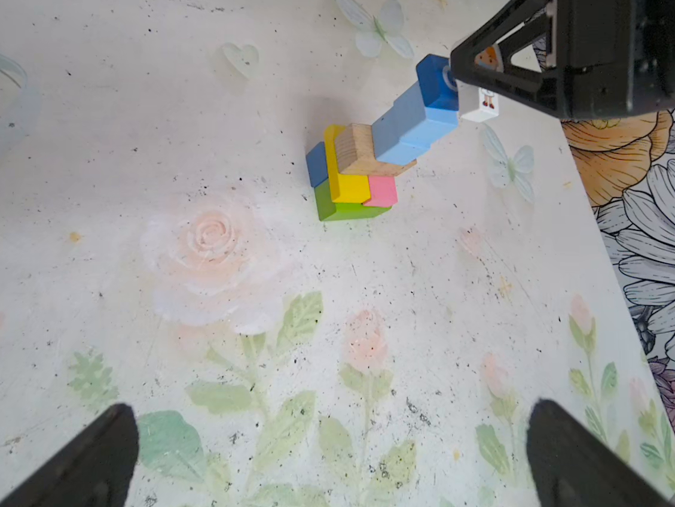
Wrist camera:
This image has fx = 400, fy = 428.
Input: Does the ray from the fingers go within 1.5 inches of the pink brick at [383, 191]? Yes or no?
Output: No
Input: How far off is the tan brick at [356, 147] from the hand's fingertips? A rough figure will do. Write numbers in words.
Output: Nine inches
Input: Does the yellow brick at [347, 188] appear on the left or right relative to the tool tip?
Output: Right
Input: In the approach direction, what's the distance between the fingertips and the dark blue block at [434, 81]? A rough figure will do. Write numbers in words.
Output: Eight inches
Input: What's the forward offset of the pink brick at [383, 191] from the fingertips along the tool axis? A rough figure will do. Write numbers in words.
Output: Ten inches
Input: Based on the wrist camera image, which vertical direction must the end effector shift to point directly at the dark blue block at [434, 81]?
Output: Up
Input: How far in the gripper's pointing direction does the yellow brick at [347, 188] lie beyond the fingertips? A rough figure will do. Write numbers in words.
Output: Nine inches
